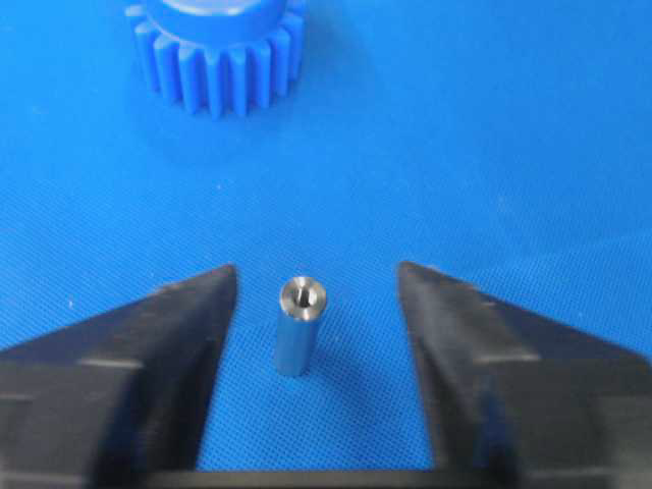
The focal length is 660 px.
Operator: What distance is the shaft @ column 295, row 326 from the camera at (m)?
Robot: 0.168
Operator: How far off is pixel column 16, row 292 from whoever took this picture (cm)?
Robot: 20.7
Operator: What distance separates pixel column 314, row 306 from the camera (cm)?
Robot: 16.6
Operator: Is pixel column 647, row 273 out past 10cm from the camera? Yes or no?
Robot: yes
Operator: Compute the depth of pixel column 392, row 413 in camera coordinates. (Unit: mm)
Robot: 200
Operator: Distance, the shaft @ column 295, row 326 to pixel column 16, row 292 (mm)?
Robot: 97
